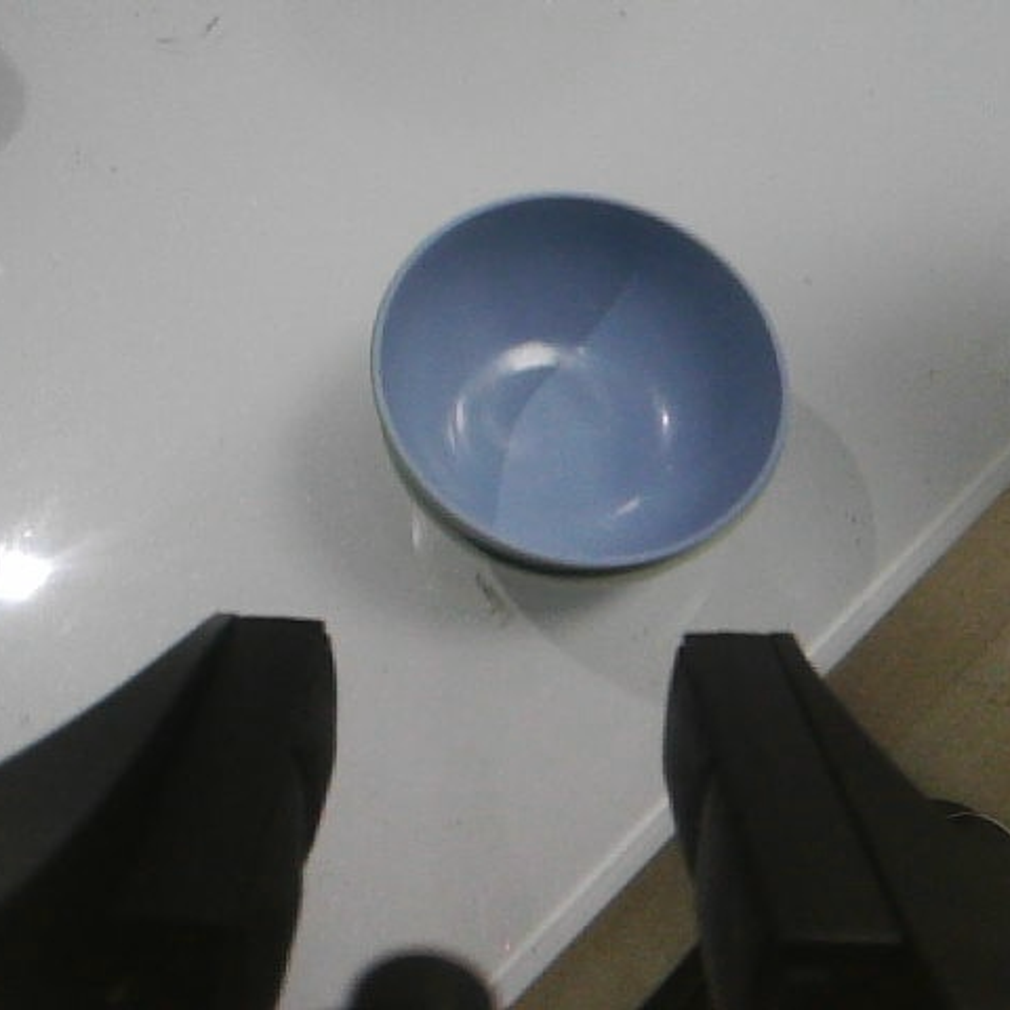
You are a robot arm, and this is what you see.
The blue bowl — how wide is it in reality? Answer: about 0.133 metres
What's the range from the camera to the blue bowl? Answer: about 0.384 metres
